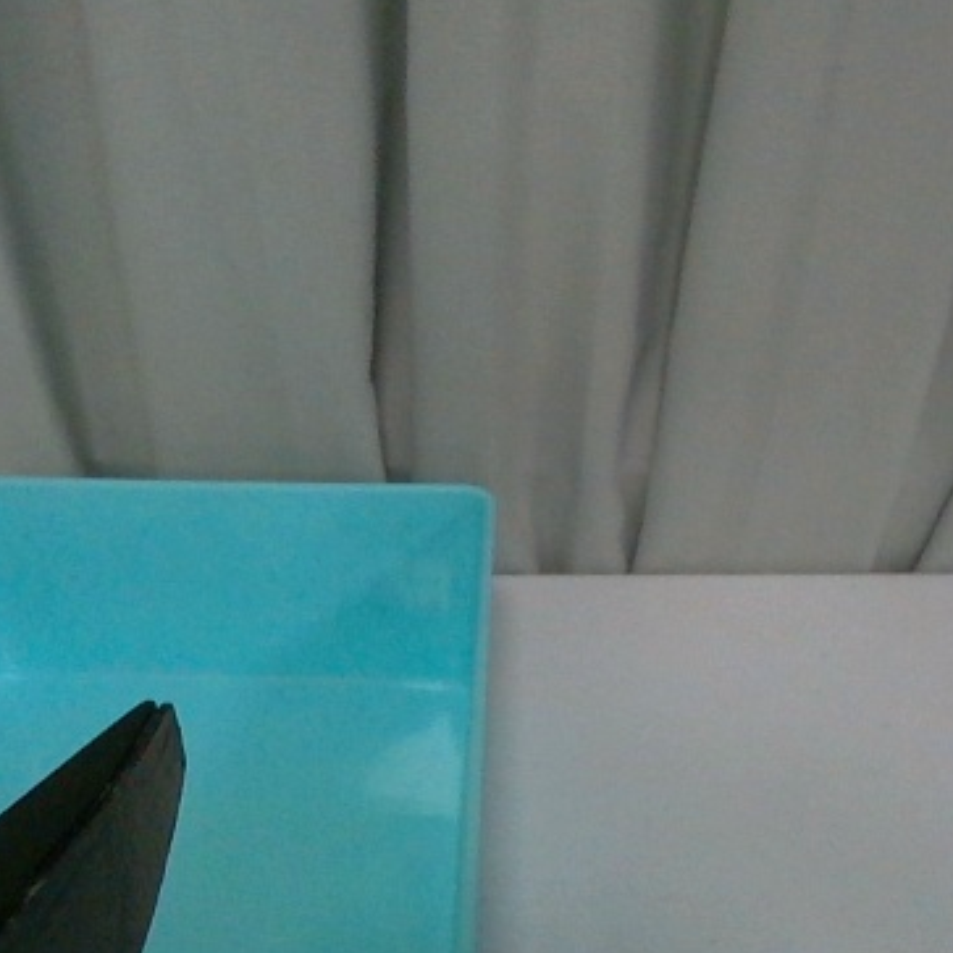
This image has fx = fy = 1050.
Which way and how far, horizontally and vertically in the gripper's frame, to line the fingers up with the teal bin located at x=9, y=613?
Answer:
left by 8.8 inches, then down by 8.4 inches
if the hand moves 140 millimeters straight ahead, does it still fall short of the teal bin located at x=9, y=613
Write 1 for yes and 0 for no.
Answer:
1
